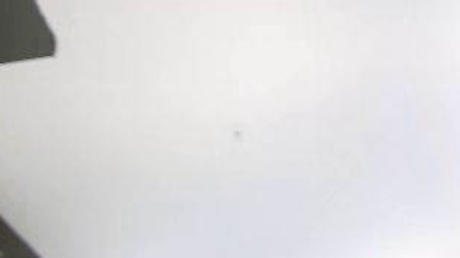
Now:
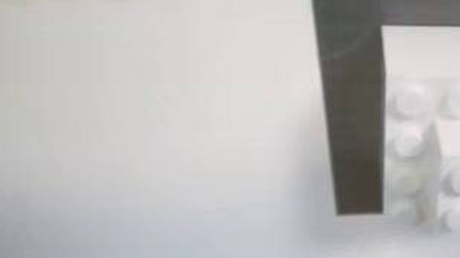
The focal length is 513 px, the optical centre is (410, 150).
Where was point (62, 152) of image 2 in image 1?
[392, 16]
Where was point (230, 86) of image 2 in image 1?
out of view
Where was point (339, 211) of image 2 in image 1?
out of view
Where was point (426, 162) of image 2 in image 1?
out of view
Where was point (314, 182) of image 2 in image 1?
out of view
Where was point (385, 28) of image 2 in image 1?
out of view
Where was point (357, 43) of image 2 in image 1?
out of view
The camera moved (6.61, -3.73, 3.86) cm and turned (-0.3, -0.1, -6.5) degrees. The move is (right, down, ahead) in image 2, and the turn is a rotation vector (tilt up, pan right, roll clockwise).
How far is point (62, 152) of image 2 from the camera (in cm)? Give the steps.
In image 1: (392, 16)
Lens distortion: small
Corrected for the turn = (392, 16) rotated by (0.3, 0.1, 6.5) degrees = (408, 12)
Shift in x = 408 - 62 = 346 px
Pixels from centre = 408 - 410 = -2 px
Depth = (focal length * move right - pixels from centre * move ahead) / shift = (513 * 6.61 - (-2) * 3.86) / 346 = (3390.93 - (-7.72)) / 346 = 3398.65 / 346 = 9.8 cm
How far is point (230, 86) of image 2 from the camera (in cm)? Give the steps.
In image 1: out of view, so can't triangulate
Depth by eye: about 9.3 cm
